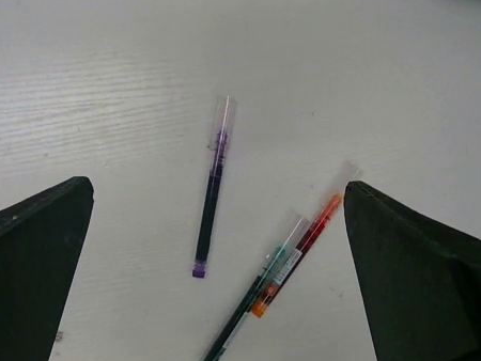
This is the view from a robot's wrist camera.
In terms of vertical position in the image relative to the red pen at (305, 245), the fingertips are further up.
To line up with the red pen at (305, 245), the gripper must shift right.
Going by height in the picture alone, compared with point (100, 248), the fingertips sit higher.
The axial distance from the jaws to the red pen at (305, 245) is 6.0 cm.
